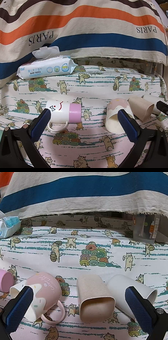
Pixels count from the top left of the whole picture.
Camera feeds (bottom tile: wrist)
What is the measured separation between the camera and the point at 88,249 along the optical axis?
283 millimetres

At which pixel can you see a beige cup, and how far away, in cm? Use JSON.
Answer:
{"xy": [94, 299], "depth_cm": 19.5}

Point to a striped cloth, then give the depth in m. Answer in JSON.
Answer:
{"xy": [79, 178], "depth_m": 0.258}

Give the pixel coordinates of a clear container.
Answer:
[144, 230]

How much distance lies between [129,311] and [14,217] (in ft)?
1.44

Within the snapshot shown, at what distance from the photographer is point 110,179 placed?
26.0cm

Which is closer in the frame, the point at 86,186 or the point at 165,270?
the point at 86,186

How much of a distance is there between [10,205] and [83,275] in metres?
0.34

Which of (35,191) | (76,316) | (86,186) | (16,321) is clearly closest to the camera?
(16,321)

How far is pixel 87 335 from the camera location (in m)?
0.17

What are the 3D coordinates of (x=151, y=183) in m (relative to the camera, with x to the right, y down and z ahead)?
(0.157, -0.164, 0.179)

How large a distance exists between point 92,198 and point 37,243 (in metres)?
0.20

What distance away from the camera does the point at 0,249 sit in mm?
274

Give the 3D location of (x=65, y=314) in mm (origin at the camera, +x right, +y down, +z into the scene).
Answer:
(-41, 132, 223)

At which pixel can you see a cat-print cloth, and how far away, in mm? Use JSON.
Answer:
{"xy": [97, 241], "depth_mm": 282}

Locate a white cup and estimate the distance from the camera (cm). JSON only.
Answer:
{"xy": [119, 287], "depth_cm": 23.2}

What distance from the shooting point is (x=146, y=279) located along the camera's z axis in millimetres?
303

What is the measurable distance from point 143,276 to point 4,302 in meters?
0.40

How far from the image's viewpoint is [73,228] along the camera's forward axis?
0.37 m

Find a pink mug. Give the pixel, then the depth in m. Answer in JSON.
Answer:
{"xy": [41, 292], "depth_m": 0.189}

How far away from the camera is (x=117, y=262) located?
291 mm

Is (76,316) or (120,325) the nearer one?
(120,325)

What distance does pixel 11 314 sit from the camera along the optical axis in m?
0.06
